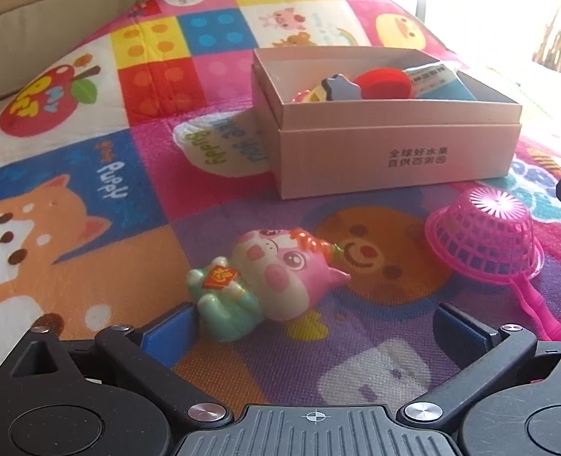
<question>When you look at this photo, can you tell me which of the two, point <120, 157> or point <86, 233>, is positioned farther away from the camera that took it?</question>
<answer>point <120, 157></answer>
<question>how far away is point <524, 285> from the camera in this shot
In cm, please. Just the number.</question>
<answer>16.7</answer>
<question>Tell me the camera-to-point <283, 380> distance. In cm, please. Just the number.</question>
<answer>14.7</answer>
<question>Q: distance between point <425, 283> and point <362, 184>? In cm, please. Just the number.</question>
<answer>9.0</answer>
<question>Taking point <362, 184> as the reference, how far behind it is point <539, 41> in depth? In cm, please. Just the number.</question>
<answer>106.4</answer>
